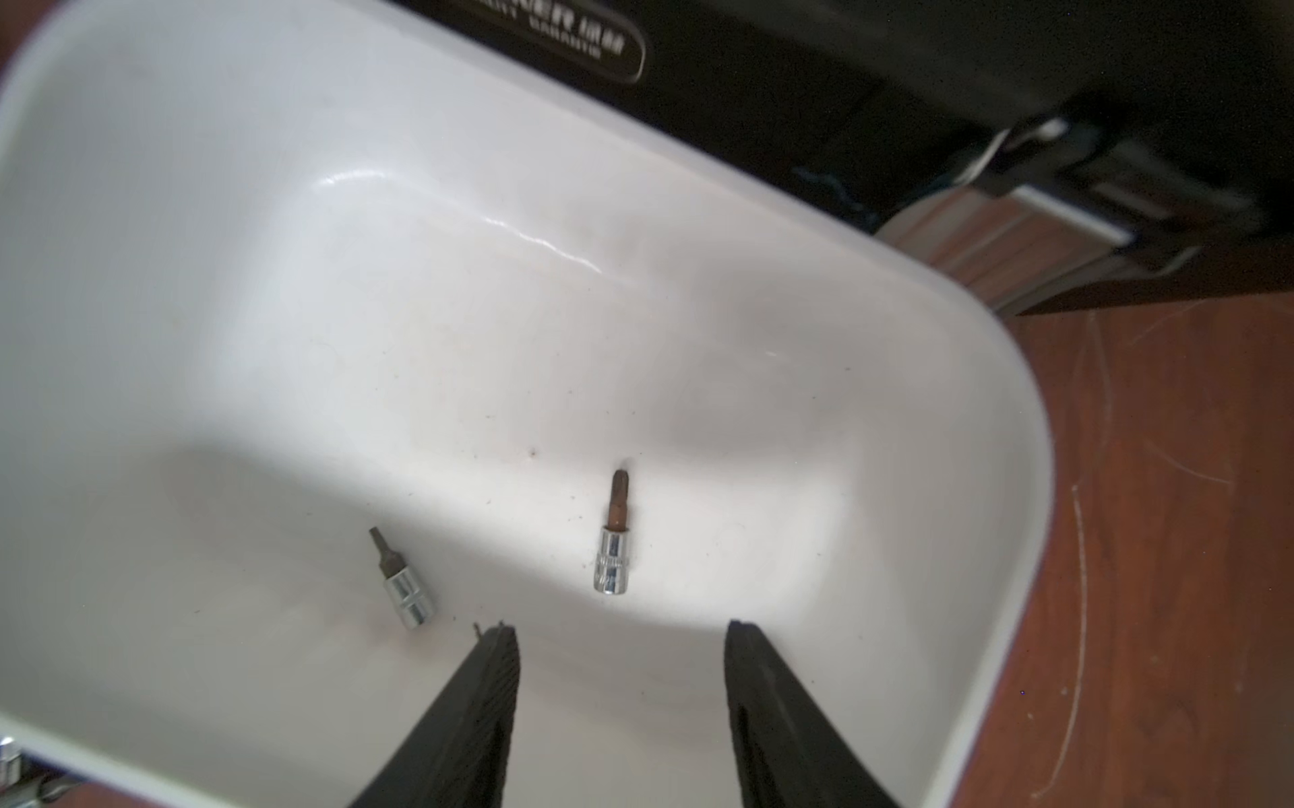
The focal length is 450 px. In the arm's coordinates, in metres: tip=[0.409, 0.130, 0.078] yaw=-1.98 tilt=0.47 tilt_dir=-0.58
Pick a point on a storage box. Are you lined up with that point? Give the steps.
Storage box: at (349, 315)
Spot straight below the gripper: (613, 554)
Offset right in the image ≈ -0.088 m
Offset up in the image ≈ 0.075 m
Image right, in the arm's axes = (cos(yaw), sin(yaw)) = (cos(-1.98), sin(-1.98)) = (-0.398, -0.917)
Image up, in the arm's axes = (-sin(yaw), cos(yaw)) = (0.917, -0.398)
Move = offset right × image right + offset up × image up = -0.088 × (-0.398, -0.917) + 0.075 × (0.917, -0.398) = (0.104, 0.051) m
Target = tip + move = (0.409, 0.130) + (0.104, 0.051) = (0.513, 0.181) m
Distance to move = √(0.104² + 0.051²) = 0.116 m
Lined up (within 0.02 m)? 0.116 ≥ 0.02, so no
